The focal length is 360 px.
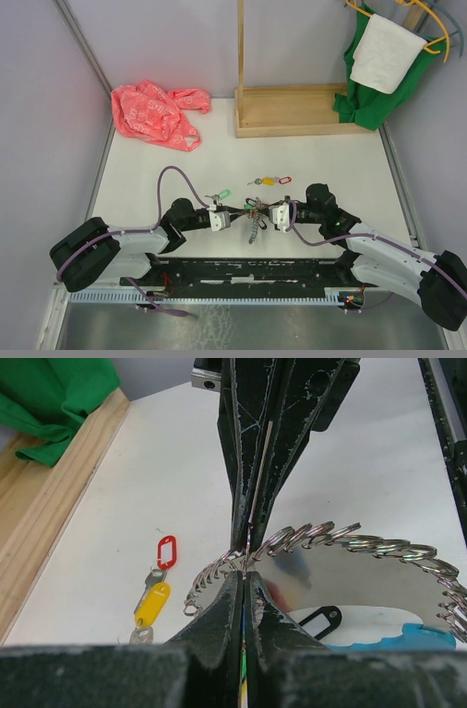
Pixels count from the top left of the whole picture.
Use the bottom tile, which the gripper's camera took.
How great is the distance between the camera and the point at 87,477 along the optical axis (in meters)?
0.587

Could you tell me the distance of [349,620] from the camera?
0.266 meters

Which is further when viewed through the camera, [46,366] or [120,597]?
[46,366]

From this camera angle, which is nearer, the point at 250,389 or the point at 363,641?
the point at 250,389

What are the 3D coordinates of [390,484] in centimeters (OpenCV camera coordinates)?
(14.6, -4.5, 32.9)

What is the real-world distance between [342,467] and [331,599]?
0.237m

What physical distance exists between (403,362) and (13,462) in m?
0.700

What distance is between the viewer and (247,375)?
0.133 meters

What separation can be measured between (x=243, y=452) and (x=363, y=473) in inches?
9.46

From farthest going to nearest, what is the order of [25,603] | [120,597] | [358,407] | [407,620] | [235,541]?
[25,603] → [358,407] → [120,597] → [407,620] → [235,541]

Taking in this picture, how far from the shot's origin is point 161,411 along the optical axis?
0.645 m

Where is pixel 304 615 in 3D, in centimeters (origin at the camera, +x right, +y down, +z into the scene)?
(5.6, 6.6, 28.5)

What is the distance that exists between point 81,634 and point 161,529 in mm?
143

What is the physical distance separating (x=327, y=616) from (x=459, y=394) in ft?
0.857

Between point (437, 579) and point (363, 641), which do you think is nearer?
point (437, 579)

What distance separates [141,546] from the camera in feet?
1.406

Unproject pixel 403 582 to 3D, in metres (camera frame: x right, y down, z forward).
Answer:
(0.071, 0.021, 0.146)

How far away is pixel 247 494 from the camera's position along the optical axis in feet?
0.510

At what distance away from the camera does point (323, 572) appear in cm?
15.3

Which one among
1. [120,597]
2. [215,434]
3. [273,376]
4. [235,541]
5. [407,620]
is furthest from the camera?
[215,434]

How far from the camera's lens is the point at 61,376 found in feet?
2.097

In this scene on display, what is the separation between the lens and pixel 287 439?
5.65 inches

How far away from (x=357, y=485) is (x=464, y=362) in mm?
149
